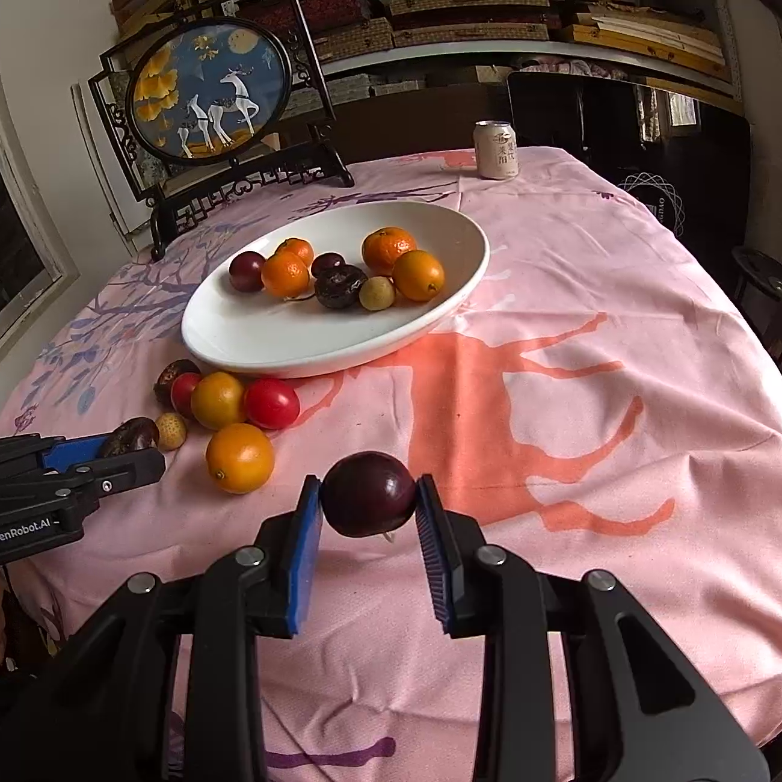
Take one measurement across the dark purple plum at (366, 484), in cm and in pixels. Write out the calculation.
Physical size ~ 2.8 cm
Endpoints: (364, 451), (371, 536)
Size in pixels = sqrt((371 - 364)**2 + (536 - 451)**2) = 85 px
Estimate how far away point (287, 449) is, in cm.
20.4
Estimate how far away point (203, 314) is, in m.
0.293
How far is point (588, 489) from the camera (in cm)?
14.4
